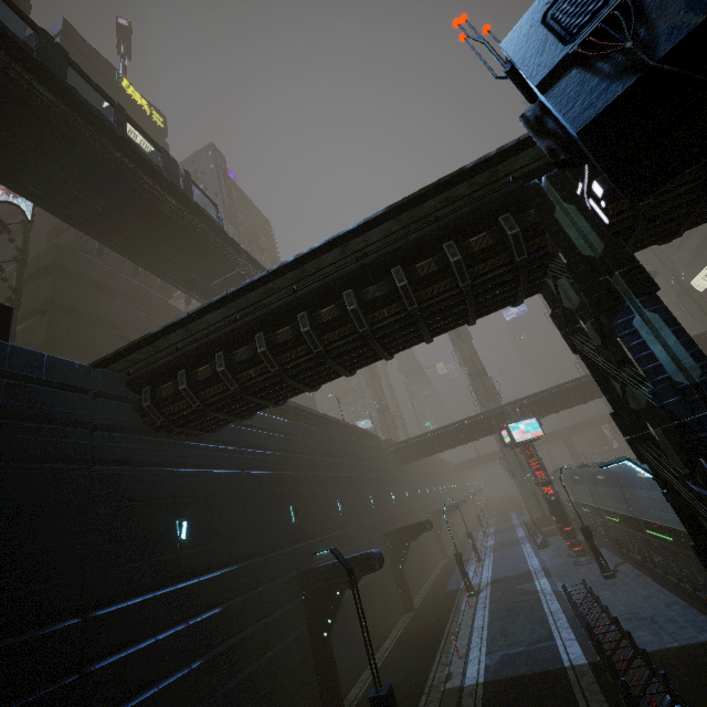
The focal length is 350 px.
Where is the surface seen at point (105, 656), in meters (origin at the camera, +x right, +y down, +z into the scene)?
(-5.41, 6.61, 7.71)

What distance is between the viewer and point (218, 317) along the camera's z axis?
32.6 ft

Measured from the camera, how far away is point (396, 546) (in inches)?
971

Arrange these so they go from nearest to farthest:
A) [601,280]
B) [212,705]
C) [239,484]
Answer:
1. [601,280]
2. [212,705]
3. [239,484]

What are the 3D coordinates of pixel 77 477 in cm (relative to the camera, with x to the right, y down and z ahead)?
(-657, 296, 843)

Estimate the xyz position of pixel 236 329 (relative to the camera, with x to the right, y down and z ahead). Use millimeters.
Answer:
(-3202, -652, 9711)

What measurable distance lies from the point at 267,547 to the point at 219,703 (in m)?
4.84

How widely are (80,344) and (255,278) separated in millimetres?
19291

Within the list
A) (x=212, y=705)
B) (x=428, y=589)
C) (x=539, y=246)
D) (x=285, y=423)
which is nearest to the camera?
(x=539, y=246)

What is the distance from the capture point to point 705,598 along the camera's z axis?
11.7m

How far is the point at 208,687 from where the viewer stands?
9.30 meters

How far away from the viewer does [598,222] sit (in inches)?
304

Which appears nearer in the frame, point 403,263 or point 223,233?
point 403,263

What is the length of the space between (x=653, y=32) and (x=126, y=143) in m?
20.1

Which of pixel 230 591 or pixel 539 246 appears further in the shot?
pixel 230 591

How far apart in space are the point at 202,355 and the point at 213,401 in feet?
4.62

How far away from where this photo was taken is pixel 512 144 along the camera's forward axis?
741cm

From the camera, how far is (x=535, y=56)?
2809 millimetres

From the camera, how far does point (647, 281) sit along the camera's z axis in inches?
274

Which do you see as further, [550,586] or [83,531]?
[550,586]

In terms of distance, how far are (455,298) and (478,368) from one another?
40.4 metres

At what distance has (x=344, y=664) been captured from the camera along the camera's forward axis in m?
15.4

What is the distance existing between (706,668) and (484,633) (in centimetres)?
882
